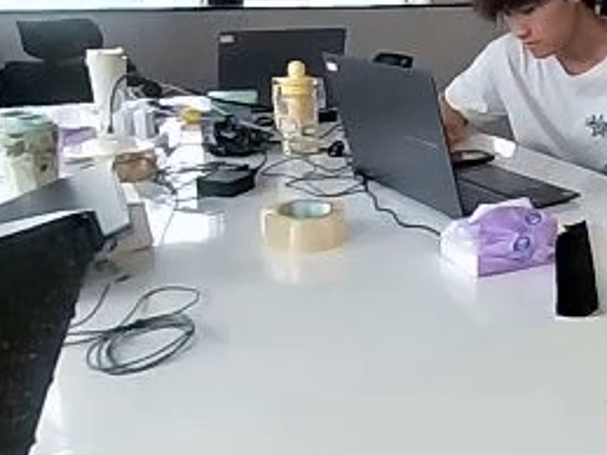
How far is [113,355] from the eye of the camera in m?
0.739

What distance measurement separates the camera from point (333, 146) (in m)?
1.407

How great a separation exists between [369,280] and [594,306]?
0.264 meters

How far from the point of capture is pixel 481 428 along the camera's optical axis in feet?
1.914

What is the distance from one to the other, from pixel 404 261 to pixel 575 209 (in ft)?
1.089

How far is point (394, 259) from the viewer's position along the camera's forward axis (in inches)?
36.44

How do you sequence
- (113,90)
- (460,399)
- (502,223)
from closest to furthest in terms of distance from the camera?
1. (460,399)
2. (502,223)
3. (113,90)

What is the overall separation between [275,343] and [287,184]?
554mm

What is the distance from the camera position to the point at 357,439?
0.582 metres

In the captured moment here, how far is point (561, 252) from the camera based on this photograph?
0.879 meters

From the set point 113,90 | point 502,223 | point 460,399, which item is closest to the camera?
point 460,399

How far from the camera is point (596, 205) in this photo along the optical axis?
3.548 ft

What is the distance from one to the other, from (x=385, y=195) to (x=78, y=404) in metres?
0.636

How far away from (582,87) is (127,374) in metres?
0.960

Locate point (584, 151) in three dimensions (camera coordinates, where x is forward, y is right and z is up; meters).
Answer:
(1.287, 0.534, 0.144)

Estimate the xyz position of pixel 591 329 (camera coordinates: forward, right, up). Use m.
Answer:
(0.715, 0.300, -0.107)

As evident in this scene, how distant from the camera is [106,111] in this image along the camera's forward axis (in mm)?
1488

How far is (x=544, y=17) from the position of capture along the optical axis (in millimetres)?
1175

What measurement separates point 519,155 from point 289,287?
695 millimetres

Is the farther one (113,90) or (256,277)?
(113,90)

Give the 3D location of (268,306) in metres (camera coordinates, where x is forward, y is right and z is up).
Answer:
(0.820, -0.037, -0.088)

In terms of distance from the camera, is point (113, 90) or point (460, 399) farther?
point (113, 90)
